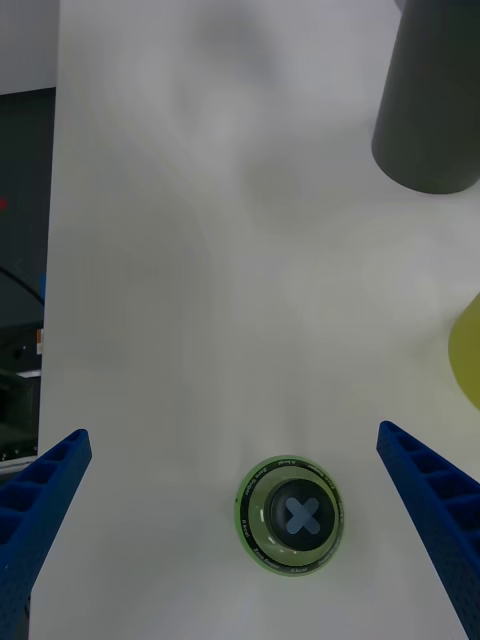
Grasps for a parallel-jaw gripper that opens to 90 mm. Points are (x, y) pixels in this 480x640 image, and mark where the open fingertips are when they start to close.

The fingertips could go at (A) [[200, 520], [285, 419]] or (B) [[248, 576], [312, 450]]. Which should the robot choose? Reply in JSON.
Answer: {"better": "B", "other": "slips"}

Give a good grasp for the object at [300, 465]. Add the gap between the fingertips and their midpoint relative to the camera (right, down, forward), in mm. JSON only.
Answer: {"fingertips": [[287, 597], [288, 442]], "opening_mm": 81, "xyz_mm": [30, 109, 224]}

